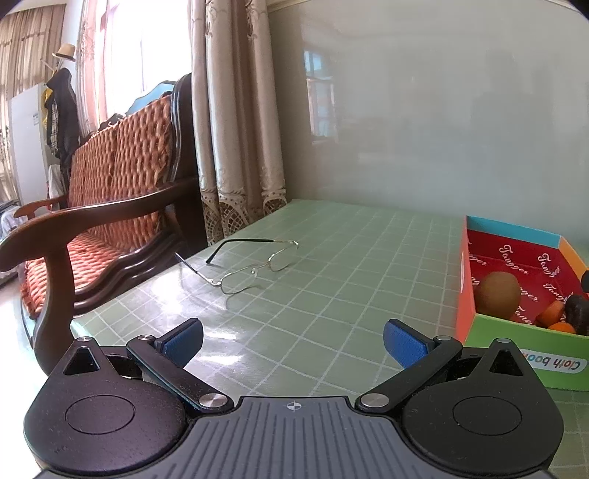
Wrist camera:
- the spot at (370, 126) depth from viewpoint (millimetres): 527
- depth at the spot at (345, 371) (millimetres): 194
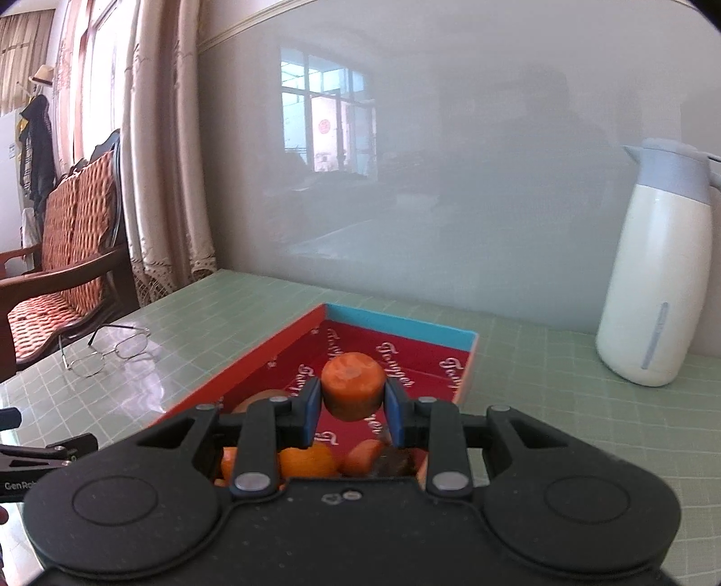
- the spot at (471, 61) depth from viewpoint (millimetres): 343
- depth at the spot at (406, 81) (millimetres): 399
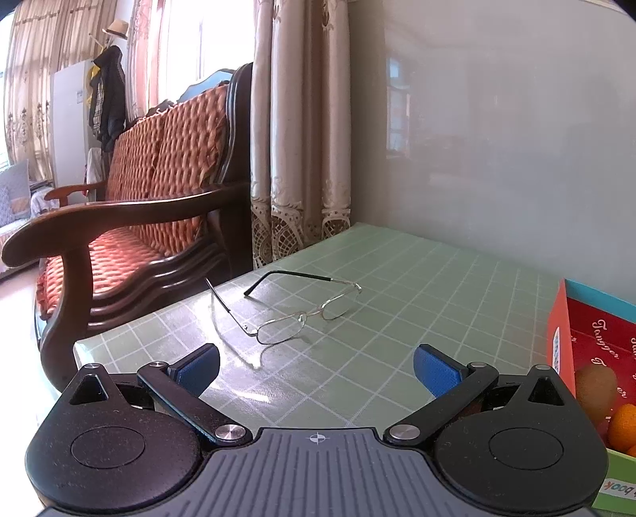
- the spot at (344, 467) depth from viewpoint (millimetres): 50
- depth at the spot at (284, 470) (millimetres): 49
